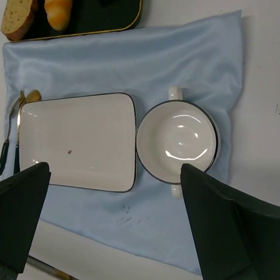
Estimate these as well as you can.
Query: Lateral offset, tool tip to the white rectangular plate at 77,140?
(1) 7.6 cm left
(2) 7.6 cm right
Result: 1
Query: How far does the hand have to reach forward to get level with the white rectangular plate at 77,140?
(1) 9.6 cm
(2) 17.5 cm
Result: 2
